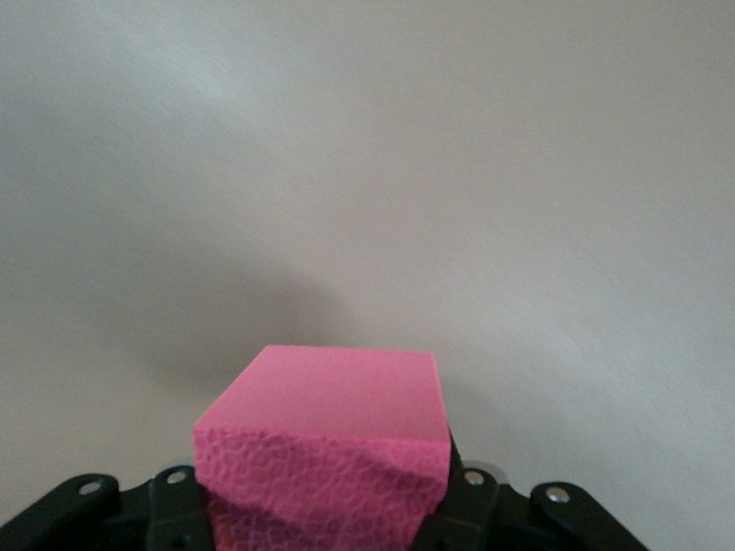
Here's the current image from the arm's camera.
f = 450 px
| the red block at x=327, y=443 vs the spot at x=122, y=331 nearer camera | the red block at x=327, y=443 |
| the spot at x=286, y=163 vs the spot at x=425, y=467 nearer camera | the spot at x=425, y=467 |
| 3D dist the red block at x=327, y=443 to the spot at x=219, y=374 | 14.7 centimetres |
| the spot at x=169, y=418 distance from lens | 23.1 centimetres |
